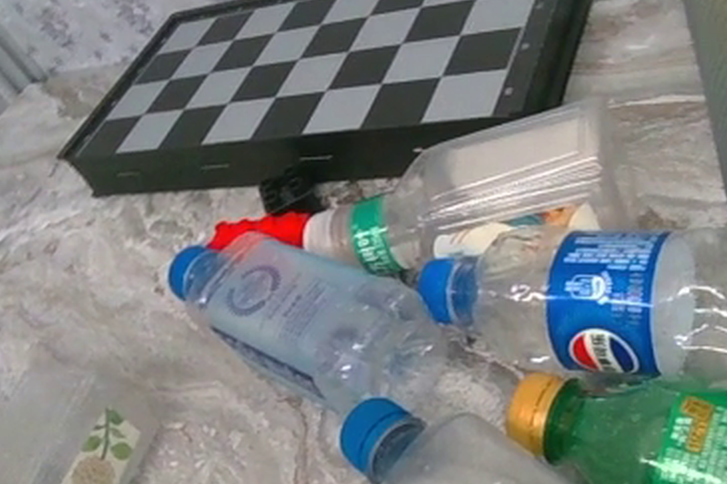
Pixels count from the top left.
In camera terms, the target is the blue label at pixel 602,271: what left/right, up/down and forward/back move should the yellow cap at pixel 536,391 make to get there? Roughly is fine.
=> 3cm to the right, then 4cm up, then 1cm forward
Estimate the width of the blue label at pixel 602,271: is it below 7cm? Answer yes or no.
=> Yes
